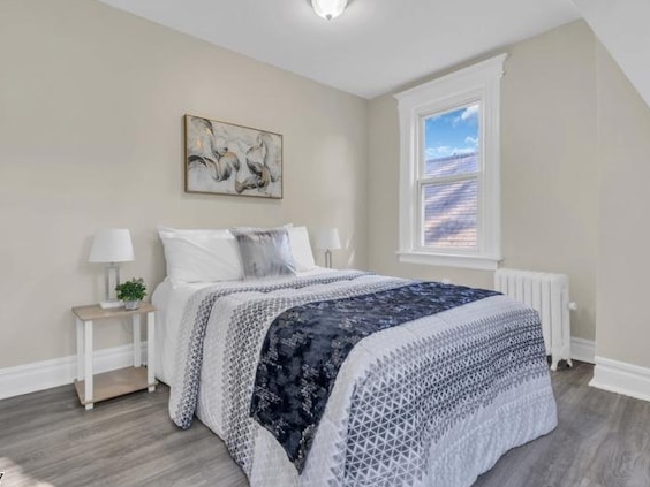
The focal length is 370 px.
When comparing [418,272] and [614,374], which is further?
[418,272]

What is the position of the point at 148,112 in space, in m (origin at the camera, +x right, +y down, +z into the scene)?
(-1.32, -0.98, 2.73)

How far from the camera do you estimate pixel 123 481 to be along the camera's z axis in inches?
57.8

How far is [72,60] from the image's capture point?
2392 mm

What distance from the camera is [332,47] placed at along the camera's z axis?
317cm

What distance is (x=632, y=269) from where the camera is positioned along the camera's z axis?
2.39 meters

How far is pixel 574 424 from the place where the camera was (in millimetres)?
1984

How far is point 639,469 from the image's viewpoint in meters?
1.63

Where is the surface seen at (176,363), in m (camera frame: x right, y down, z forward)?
(-0.82, 0.66, 2.03)

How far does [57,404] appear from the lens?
210 cm

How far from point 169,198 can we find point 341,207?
1.91 m

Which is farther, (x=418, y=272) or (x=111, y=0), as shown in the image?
(x=418, y=272)

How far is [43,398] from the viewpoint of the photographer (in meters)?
2.16

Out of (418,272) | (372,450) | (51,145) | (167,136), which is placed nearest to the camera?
(372,450)

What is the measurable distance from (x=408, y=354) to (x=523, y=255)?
2.38 meters

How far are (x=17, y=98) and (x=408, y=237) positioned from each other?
11.2 feet

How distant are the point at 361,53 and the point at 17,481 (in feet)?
11.6

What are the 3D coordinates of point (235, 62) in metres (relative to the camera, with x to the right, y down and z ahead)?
(-0.78, -1.57, 3.21)

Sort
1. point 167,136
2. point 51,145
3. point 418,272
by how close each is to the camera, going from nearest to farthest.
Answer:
point 51,145 → point 167,136 → point 418,272

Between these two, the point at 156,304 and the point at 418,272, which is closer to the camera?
the point at 156,304

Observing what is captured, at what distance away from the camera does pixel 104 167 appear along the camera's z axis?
253 centimetres

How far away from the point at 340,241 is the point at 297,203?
2.24 ft

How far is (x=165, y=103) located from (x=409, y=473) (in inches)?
112
